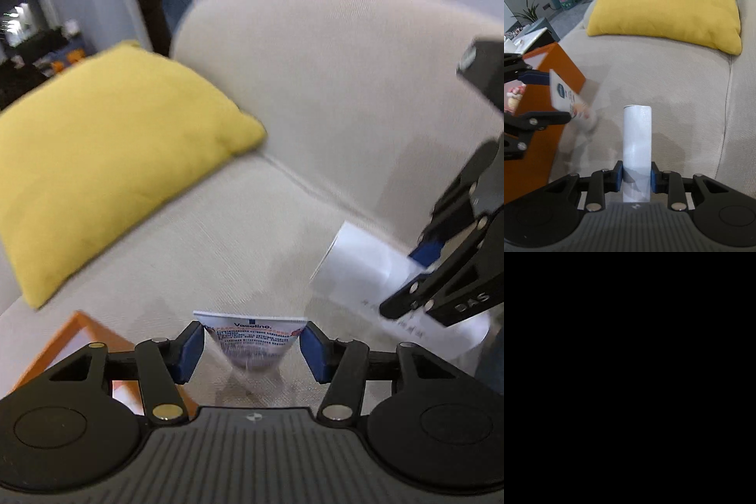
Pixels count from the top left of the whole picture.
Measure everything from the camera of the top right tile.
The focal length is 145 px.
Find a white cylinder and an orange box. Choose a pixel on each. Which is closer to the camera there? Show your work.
White cylinder: at (637, 139), depth ≈ 12.3 cm
Orange box: at (545, 142), depth ≈ 21.2 cm
Depths: 12.3 < 21.2
Answer: white cylinder
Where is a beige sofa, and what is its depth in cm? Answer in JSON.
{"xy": [678, 87], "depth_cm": 23.9}
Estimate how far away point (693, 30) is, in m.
0.230
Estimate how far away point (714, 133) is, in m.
0.207
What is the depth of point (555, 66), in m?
0.198
